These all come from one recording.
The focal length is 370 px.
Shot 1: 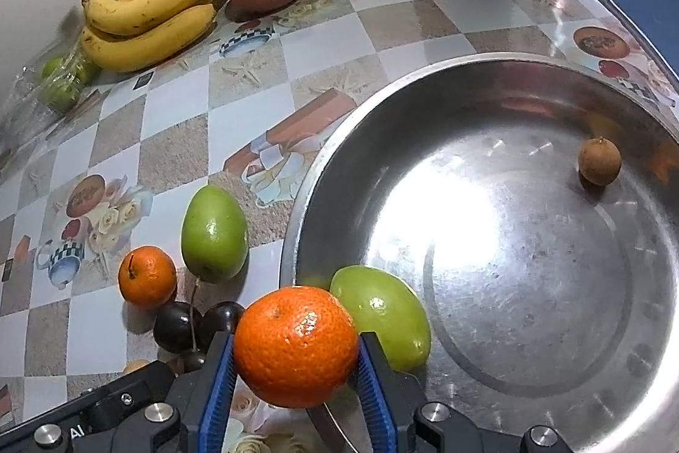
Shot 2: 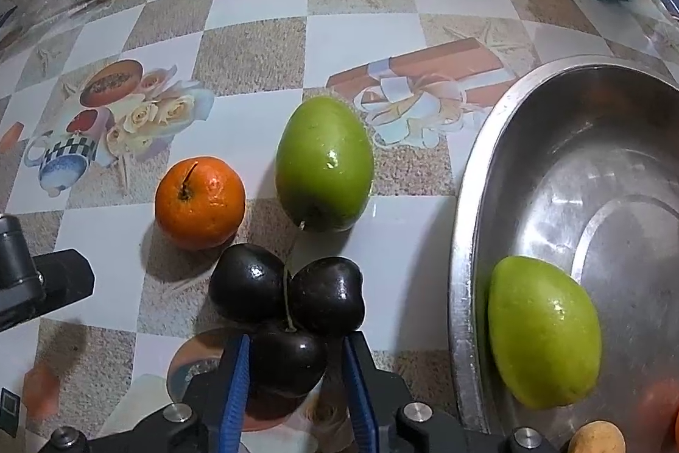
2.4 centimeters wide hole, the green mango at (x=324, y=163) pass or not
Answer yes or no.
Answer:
No.
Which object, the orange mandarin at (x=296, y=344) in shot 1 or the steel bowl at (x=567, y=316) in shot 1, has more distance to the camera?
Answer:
The steel bowl.
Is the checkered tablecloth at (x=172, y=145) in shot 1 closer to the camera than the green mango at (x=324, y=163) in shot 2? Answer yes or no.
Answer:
No.
